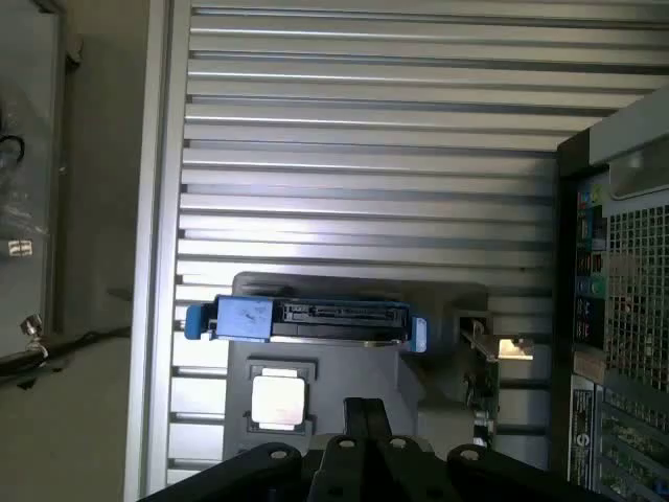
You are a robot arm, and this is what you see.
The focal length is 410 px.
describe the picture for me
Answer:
A wrist camera view looks down past a black gripper at a grey holder with a flat silver square part and a blue-ended black part in it, with a computer case off to the right.
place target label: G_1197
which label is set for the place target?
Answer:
G_1197
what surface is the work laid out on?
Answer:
a ribbed silver metal table
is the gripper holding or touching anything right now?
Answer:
No, the black gripper doesn't appear to be holding anything.
is the open black computer case at column 627, row 272 further away than 20cm from cam
Reply YES or NO.
Answer:
YES
What's the depth to the spot at column 281, row 184?
Answer:
36.0cm
Checking: how far is the spot at column 281, row 184 from the ribbed silver metal table at column 366, row 157?
Answer:
7.8cm
